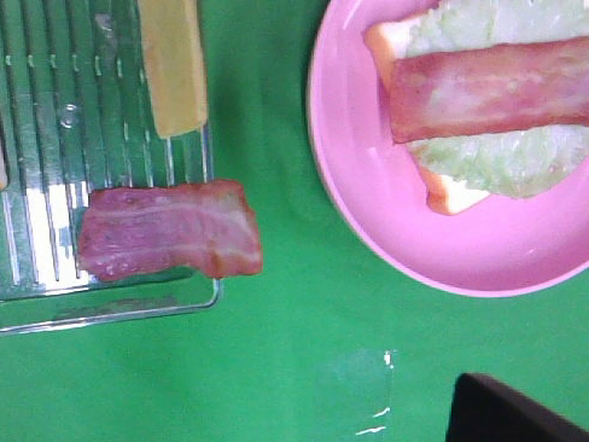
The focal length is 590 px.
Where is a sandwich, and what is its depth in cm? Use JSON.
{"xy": [517, 162], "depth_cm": 31.6}
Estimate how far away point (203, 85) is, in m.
0.245
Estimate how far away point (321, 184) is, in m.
0.334
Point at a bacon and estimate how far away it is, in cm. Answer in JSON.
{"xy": [503, 87], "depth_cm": 30.5}
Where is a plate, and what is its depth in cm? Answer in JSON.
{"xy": [508, 246], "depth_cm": 34.3}
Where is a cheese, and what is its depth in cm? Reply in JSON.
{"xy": [174, 57], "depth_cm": 28.5}
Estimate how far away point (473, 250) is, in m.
0.341
